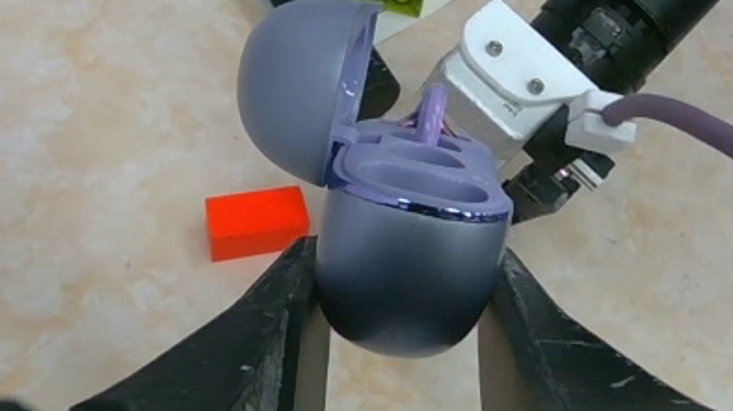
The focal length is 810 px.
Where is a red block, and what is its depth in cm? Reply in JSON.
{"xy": [259, 224], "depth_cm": 40.7}
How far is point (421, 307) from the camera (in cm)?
11.0
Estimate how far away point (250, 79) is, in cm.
11.1
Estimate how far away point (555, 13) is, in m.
0.36
